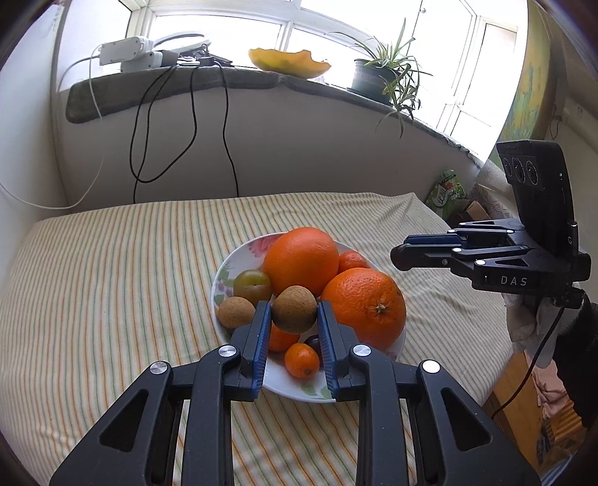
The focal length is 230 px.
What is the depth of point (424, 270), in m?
0.314
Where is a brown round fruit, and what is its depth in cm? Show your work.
Position in the image: (295, 306)
Edge pixels: (278, 327), (312, 294)
Size in pixels = √((312 − 278)² + (327 − 294)²) = 47 px
Physical size ≈ 2.6 cm
Distance = focal length × physical size / size in pixels = 230 × 2.6 / 47 = 12.7 cm
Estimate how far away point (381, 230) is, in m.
0.367
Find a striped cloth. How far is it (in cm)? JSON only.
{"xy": [107, 292], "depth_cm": 17.2}
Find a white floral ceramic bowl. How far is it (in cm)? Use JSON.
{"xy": [247, 257], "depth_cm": 22.1}
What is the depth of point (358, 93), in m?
0.498
